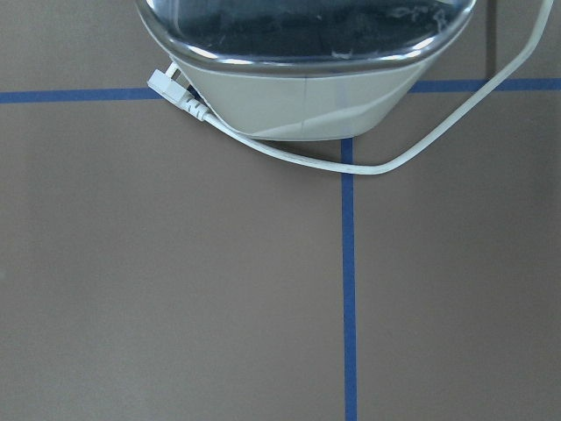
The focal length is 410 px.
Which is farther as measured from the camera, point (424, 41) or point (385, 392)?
point (385, 392)

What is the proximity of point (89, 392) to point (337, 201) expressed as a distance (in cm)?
27.3

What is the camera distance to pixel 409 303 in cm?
34.4

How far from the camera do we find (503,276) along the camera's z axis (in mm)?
341

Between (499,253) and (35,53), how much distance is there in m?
0.44

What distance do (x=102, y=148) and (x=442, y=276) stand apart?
313 millimetres

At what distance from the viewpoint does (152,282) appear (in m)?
0.35

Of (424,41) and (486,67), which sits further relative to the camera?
(486,67)

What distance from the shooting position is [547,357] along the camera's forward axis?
1.112ft

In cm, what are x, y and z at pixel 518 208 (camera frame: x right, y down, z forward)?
(20.0, -0.3, 34.2)

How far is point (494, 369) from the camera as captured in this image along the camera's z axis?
13.41 inches

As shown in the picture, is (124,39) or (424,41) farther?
(124,39)

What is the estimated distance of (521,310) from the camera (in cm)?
34.0

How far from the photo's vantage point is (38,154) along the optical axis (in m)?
0.36

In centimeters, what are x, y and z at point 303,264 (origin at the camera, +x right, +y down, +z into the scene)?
(2.0, 4.5, 34.8)

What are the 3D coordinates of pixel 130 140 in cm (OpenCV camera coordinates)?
(-13.2, -6.3, 35.6)

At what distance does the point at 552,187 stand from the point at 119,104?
377mm

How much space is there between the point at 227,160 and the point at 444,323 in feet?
0.76

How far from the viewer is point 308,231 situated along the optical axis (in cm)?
34.9

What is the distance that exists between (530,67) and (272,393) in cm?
35.3

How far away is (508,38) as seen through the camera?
344 mm
